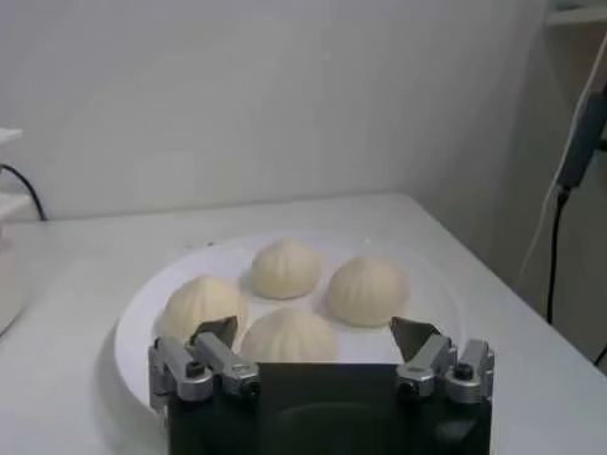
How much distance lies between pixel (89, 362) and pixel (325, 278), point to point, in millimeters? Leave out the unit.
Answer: 256
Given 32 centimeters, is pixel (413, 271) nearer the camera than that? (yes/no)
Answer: No.
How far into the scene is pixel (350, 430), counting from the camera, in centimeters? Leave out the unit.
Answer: 12.6
